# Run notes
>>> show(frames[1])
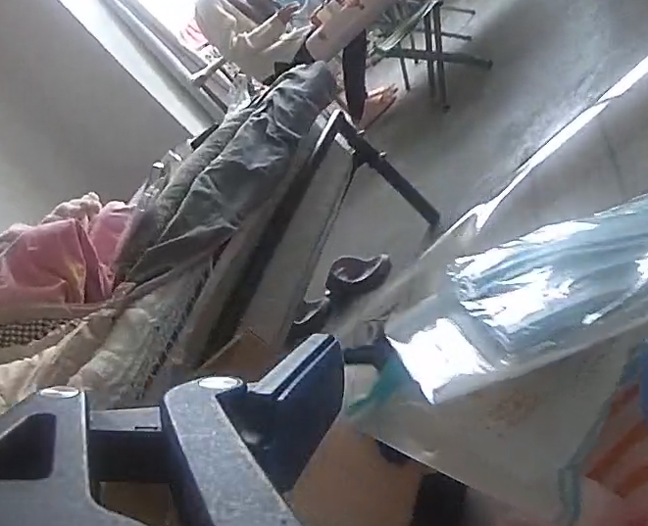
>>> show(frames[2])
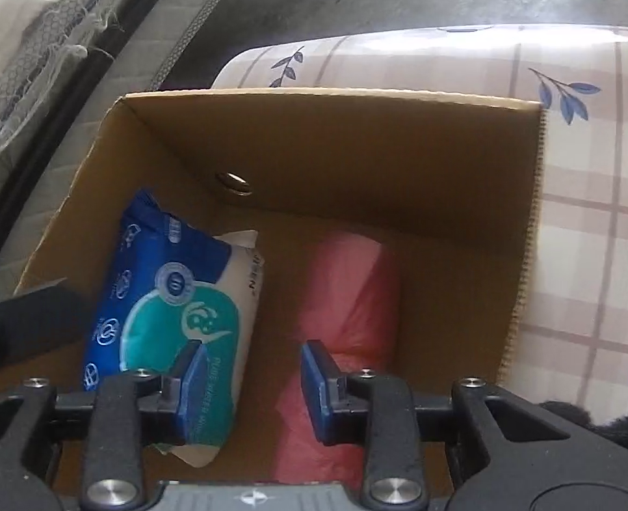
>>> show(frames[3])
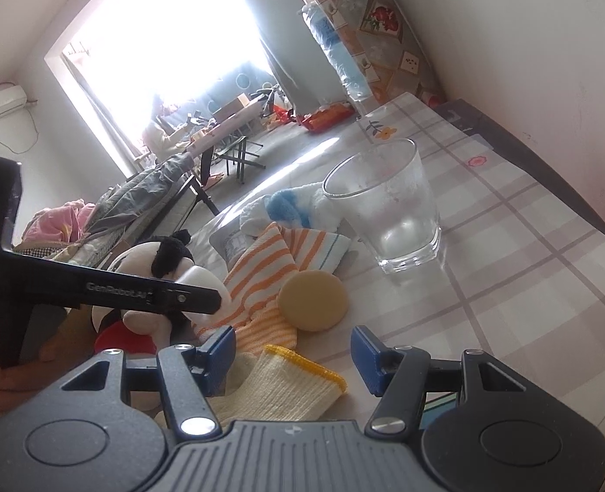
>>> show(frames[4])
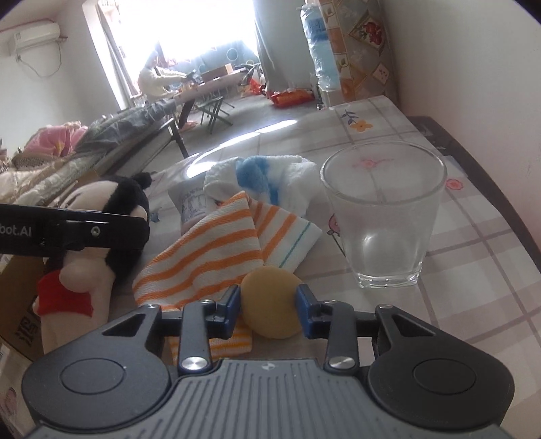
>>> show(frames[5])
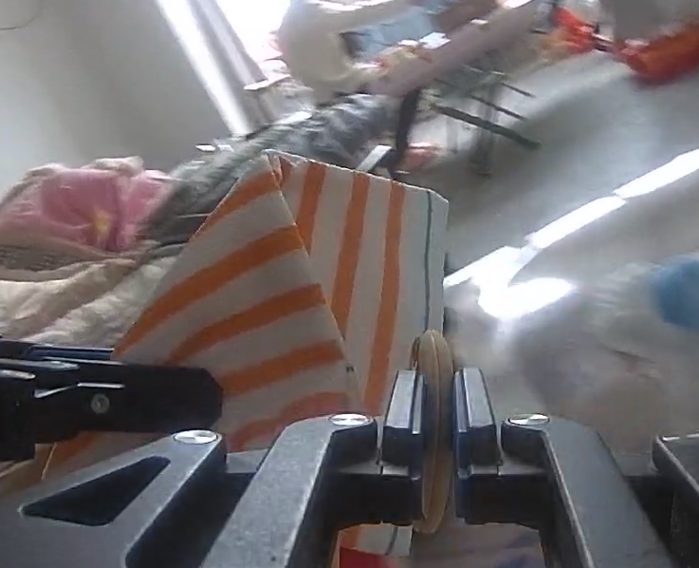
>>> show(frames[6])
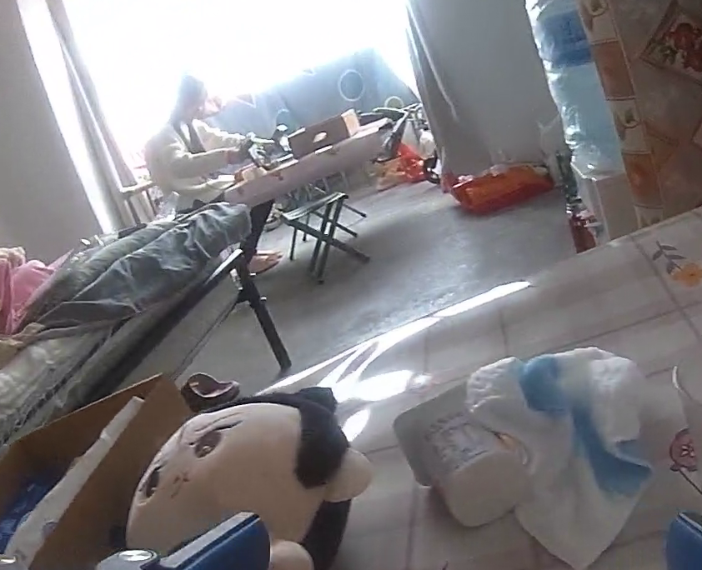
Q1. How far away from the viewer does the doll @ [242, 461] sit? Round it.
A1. 30 centimeters

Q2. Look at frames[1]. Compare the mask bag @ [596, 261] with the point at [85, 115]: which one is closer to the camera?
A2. the mask bag @ [596, 261]

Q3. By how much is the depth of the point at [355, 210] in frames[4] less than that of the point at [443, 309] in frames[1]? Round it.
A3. 18 centimeters

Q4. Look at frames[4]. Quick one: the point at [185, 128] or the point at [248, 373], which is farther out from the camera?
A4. the point at [185, 128]

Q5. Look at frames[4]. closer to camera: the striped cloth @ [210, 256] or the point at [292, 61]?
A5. the striped cloth @ [210, 256]

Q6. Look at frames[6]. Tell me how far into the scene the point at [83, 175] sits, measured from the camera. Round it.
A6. 318 centimeters

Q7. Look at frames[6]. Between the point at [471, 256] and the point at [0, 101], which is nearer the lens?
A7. the point at [471, 256]

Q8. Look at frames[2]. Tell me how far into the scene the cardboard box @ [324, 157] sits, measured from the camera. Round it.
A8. 23 centimeters

